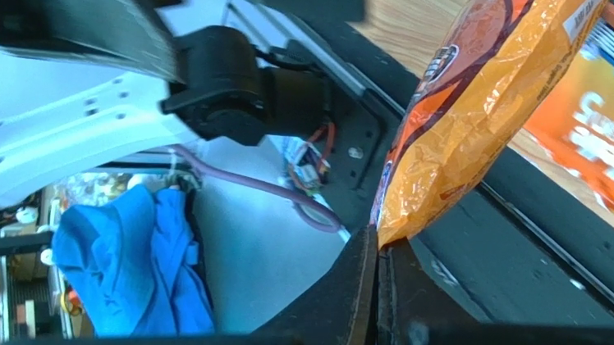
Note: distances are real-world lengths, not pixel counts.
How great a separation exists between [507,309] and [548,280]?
3.7cm

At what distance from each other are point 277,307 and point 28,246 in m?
0.929

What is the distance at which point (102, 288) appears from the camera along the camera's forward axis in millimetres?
777

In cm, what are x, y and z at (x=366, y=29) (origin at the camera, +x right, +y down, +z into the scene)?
(5.5, -12.9, 47.5)

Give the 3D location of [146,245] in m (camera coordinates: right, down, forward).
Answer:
(-0.225, 0.105, 0.790)

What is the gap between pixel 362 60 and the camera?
0.489 metres

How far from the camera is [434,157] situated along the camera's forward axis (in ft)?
0.406

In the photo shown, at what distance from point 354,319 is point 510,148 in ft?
0.974

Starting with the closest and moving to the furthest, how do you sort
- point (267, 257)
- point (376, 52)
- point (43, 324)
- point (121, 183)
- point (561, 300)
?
point (561, 300) < point (376, 52) < point (267, 257) < point (121, 183) < point (43, 324)

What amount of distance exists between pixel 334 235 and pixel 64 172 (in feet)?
0.786

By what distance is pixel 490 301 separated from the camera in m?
0.338

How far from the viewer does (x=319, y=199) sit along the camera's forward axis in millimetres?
526

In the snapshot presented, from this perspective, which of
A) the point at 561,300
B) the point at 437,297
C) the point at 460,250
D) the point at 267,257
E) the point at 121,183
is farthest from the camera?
the point at 121,183

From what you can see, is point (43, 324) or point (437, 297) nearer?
point (437, 297)

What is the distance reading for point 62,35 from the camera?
0.192 meters

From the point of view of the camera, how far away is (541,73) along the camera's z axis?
122 mm

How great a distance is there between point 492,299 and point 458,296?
0.088ft

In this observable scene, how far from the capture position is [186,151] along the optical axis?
837 mm

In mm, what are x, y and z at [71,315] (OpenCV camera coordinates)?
(-1757, 1081, 4229)

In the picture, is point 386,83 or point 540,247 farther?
point 386,83

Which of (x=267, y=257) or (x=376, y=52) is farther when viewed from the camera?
(x=267, y=257)

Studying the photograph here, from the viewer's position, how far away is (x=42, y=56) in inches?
7.63

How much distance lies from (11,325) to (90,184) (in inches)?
145.24
